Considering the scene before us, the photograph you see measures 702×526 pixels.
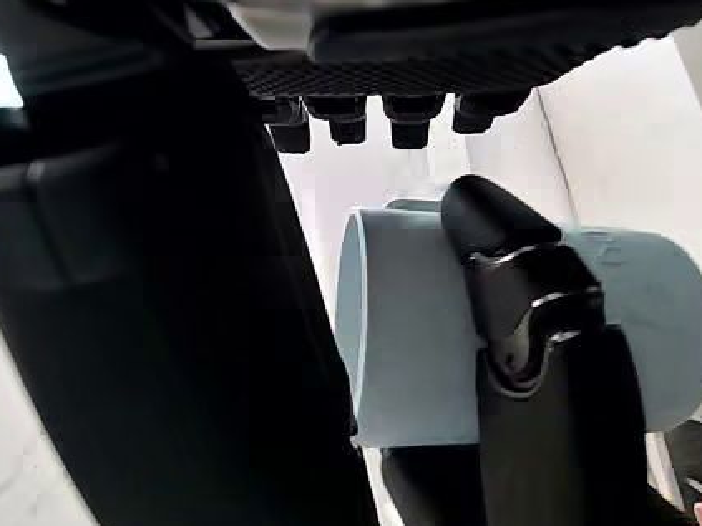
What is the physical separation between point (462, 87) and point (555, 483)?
7.7 centimetres

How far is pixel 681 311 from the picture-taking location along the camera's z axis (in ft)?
0.437

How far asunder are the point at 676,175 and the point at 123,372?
466mm

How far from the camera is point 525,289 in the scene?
10.2cm

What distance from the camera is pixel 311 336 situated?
0.232 feet

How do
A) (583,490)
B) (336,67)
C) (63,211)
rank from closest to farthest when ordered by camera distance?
(63,211)
(336,67)
(583,490)

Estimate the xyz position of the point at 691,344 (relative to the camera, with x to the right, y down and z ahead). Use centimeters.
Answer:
(9.0, 2.2, 13.3)

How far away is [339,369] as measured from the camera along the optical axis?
0.257 feet

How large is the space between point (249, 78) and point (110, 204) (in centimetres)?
3.2

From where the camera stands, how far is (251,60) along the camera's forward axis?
66 millimetres

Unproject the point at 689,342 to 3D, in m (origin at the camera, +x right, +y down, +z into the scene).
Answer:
(0.090, 0.021, 0.133)

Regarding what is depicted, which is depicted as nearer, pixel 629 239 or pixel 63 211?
pixel 63 211

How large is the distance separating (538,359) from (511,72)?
56mm

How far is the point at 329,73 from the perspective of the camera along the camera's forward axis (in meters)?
0.073

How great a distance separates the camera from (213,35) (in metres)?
0.059

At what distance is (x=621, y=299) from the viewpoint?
0.130 m

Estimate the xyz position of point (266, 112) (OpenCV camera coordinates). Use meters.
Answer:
(-0.018, -0.033, 0.108)

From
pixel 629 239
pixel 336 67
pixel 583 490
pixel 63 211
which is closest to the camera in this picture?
pixel 63 211

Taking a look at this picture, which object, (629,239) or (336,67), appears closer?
(336,67)

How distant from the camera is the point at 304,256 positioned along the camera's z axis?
0.074 metres

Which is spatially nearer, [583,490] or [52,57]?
[52,57]

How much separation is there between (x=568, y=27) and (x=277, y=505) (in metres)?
0.068

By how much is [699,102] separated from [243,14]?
36.9 centimetres
